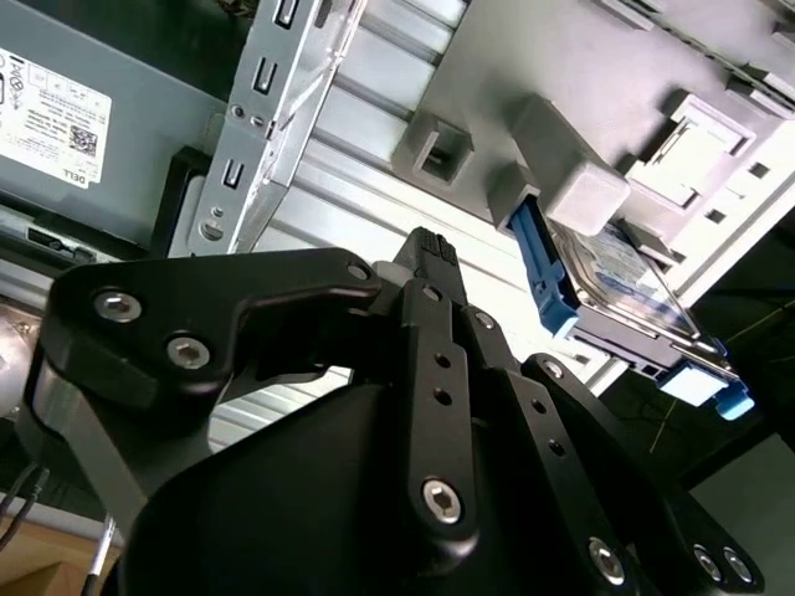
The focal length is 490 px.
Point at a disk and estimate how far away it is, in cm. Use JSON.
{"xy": [621, 279], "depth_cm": 27.1}
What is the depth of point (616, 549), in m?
0.07
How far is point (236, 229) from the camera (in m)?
0.20
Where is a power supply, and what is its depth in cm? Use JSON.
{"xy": [50, 124], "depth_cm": 18.8}
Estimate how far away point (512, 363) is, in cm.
11.5
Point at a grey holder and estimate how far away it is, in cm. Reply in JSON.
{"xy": [547, 138], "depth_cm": 26.3}
